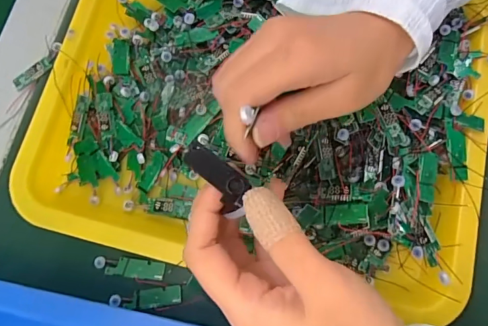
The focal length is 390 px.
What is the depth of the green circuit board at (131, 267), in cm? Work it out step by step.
Edges: (106, 266), (164, 275)
Physical span ≈ 4.4 cm
Apparent span = √((164 - 106)² + (275 - 266)²) = 59 px
Distance = focal length · physical span / apparent span = 390 · 4.4 / 59 = 29.1 cm
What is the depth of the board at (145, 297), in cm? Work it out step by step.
Edges: (109, 305), (182, 294)
Physical span ≈ 5.4 cm
Apparent span = √((182 - 109)² + (305 - 294)²) = 74 px
Distance = focal length · physical span / apparent span = 390 · 5.4 / 74 = 28.5 cm
